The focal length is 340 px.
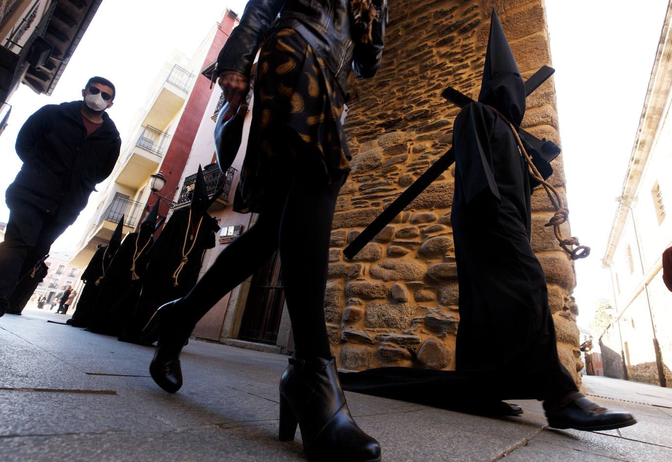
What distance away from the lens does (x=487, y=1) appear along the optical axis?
3641 mm

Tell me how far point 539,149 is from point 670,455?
1588 mm

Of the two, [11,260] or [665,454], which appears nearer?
[665,454]

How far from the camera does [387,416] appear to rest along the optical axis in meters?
1.10

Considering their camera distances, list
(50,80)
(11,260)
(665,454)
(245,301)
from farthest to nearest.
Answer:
1. (50,80)
2. (245,301)
3. (11,260)
4. (665,454)

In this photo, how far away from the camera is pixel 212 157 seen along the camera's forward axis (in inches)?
416

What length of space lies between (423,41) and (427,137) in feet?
4.71

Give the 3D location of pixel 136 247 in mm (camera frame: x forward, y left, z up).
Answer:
(3672, 2169, -176)

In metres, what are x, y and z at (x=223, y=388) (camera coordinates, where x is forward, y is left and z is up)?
(1.15, 0.38, -0.54)

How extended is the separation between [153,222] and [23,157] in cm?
157

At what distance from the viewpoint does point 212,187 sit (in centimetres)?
909

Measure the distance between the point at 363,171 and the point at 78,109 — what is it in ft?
8.58

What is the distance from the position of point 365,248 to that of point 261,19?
2451mm

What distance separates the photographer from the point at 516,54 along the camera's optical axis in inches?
128

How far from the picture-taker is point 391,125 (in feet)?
12.6

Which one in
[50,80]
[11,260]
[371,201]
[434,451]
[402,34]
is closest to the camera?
[434,451]

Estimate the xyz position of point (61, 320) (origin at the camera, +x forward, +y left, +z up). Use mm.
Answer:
(5848, 4751, -1551)

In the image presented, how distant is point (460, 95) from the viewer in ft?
6.70

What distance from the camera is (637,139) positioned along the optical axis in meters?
13.3

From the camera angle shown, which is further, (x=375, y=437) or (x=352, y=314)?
(x=352, y=314)

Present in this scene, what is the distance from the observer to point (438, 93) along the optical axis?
12.0ft

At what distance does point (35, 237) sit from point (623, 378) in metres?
25.9

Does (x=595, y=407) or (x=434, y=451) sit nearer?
(x=434, y=451)
